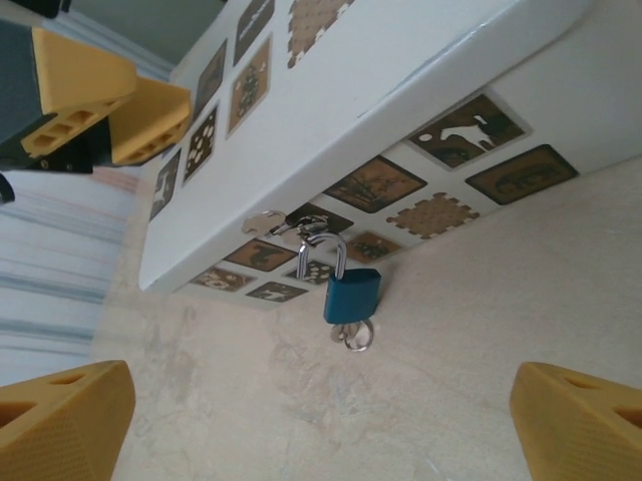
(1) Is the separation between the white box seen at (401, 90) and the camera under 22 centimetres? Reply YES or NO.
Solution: YES
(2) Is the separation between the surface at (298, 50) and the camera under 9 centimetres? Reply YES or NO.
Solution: NO
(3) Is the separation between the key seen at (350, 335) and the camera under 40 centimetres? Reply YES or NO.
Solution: YES
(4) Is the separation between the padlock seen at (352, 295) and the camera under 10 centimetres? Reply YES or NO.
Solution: NO
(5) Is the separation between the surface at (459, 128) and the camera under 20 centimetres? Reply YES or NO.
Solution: YES
